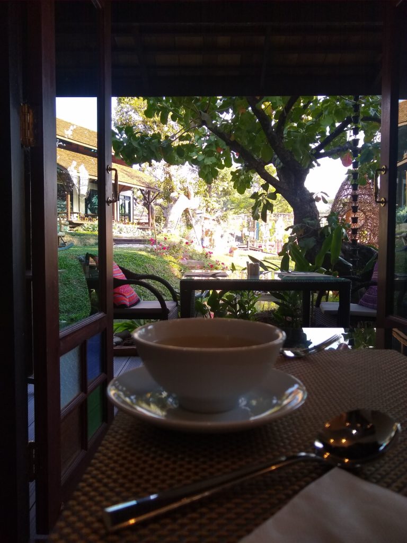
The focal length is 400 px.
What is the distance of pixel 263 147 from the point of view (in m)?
4.25

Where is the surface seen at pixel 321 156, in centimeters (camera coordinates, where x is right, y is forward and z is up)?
(137, 463, 134)

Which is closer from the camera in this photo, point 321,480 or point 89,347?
point 321,480

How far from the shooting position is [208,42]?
7.64ft

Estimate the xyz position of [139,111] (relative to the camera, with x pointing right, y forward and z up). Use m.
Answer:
(-1.56, 9.66, 3.86)

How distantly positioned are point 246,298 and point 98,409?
85.3 inches

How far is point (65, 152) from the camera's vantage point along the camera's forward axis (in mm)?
1276

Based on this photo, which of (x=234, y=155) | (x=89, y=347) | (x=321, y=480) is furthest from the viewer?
(x=234, y=155)

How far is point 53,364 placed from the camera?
3.63 feet

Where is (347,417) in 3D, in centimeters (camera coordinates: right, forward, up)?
(13, 35, -13)

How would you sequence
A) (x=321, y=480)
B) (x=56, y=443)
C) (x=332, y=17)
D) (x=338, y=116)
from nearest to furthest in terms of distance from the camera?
(x=321, y=480), (x=56, y=443), (x=332, y=17), (x=338, y=116)

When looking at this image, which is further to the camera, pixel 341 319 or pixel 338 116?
pixel 338 116

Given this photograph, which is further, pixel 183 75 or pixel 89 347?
pixel 183 75

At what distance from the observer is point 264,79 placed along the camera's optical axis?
8.45ft

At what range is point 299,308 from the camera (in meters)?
3.48

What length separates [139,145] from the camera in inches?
163

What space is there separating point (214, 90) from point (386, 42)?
1147mm

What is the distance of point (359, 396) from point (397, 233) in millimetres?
1556

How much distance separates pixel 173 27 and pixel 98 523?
8.13 feet

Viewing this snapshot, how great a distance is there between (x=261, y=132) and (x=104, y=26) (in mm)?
2901

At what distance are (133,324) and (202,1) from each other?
111 inches

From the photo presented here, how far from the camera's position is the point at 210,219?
11492mm

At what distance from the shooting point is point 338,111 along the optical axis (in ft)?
12.7
